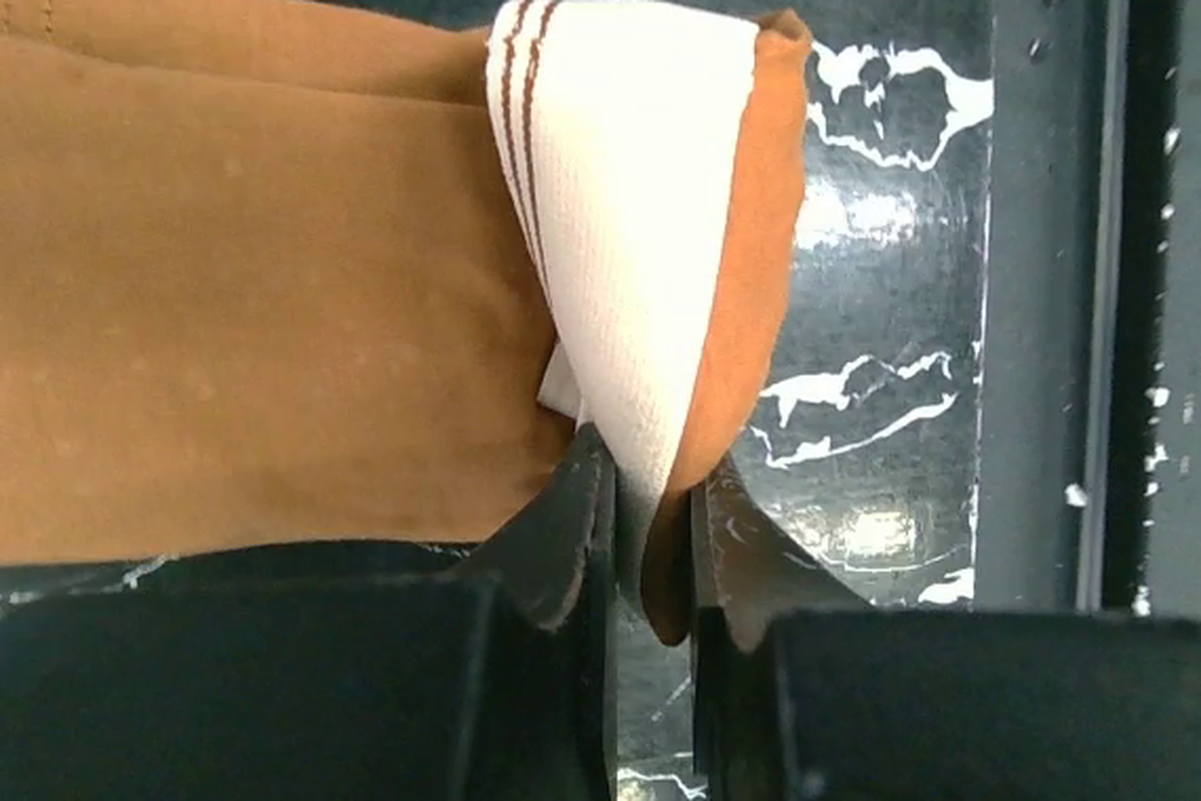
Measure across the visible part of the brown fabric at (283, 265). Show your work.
Real size ≈ 8.6 cm
Opposite edges: (283, 1), (283, 540)
Apparent size = 540 - 1 = 539 px
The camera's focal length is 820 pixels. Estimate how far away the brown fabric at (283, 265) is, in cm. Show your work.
Distance from the camera = focal length × real size / apparent size = 820 × 8.6 / 539 = 13.1 cm
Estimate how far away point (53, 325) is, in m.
0.122
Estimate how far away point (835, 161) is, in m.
0.166
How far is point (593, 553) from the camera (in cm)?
9.5
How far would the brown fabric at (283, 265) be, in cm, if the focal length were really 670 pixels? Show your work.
Distance from the camera = focal length × real size / apparent size = 670 × 8.6 / 539 = 10.7 cm
